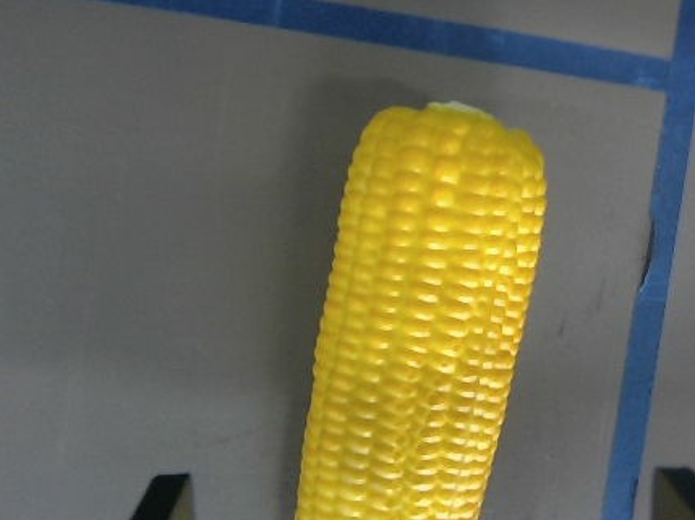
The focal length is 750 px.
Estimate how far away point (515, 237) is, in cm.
17.4
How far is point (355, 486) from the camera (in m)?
0.175
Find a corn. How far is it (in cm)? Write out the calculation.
Position in the image: (441, 216)
Opposite edges: (316, 344), (509, 379)
Apparent span = sqrt((509 - 316)^2 + (379 - 344)^2) = 196 px
Physical span: about 4.8 cm
Depth = focal length * physical span / apparent span = 750 * 4.8 / 196 = 18.4 cm
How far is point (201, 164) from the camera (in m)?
0.209
